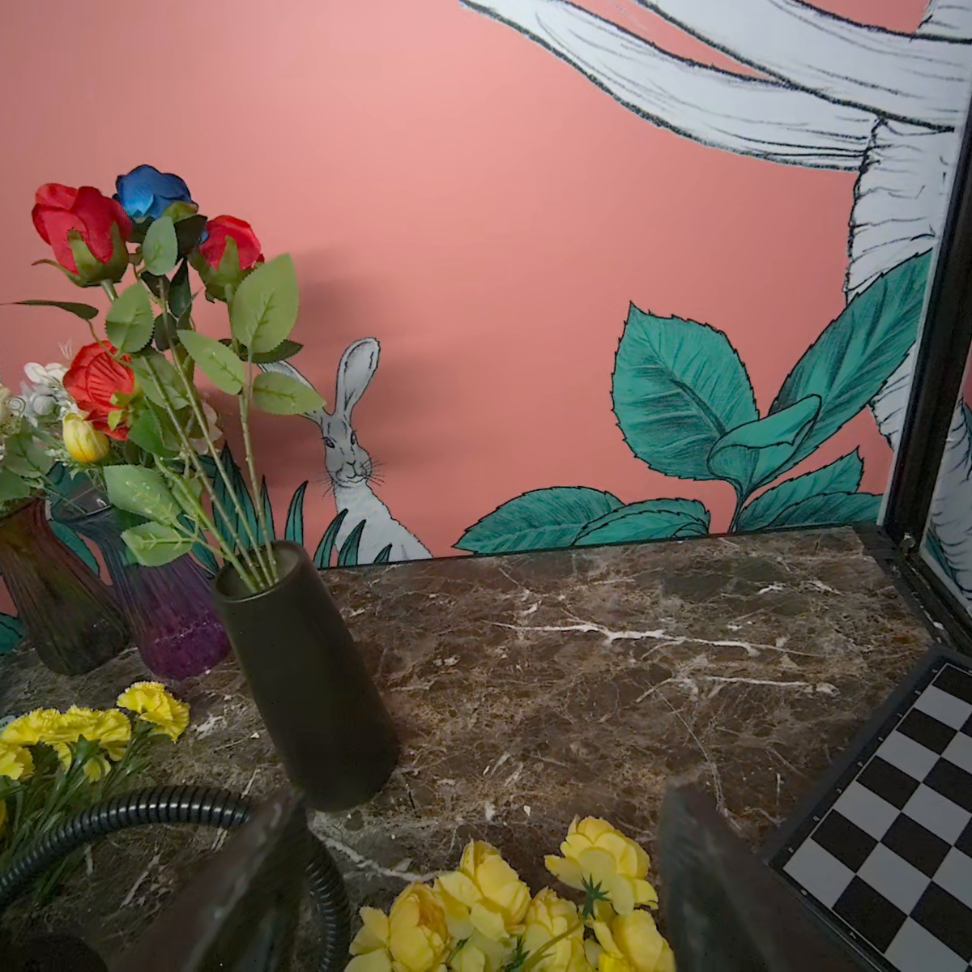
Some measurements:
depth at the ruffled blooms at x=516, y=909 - 333 mm
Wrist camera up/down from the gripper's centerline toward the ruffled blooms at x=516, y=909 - down
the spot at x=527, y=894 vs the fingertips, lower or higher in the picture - lower
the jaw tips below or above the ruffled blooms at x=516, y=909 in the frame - above
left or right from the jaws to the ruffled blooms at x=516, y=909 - right
